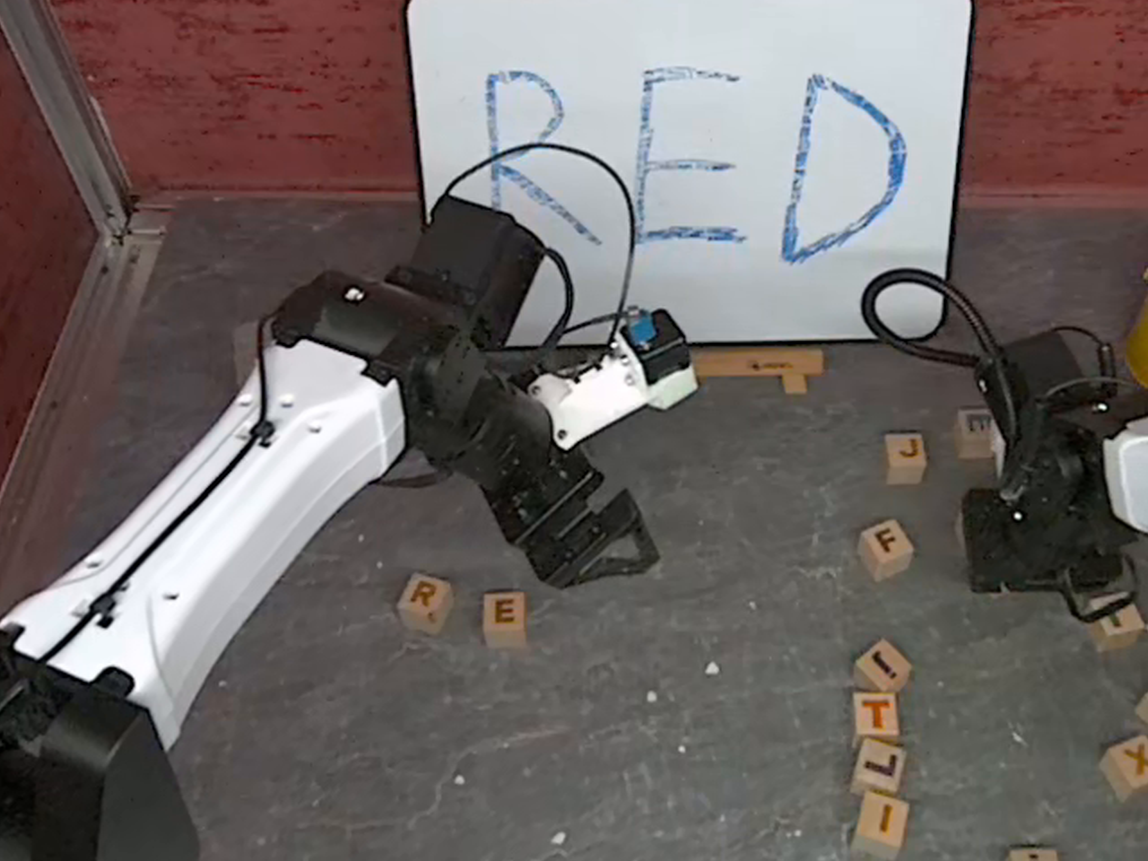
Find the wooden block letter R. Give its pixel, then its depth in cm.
(424, 603), 94.1 cm
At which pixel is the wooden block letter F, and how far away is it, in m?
(888, 551), 0.967 m
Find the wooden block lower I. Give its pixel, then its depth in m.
(885, 817), 0.844 m
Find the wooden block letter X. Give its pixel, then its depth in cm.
(1129, 768), 87.0 cm
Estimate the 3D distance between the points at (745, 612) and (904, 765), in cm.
16.2
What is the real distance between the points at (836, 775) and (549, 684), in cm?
21.2
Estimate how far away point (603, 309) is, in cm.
72.1
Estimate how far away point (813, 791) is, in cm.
88.4
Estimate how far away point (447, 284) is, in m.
0.666
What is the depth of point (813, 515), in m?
1.019
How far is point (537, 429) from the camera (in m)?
0.721
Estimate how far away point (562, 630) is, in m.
0.959
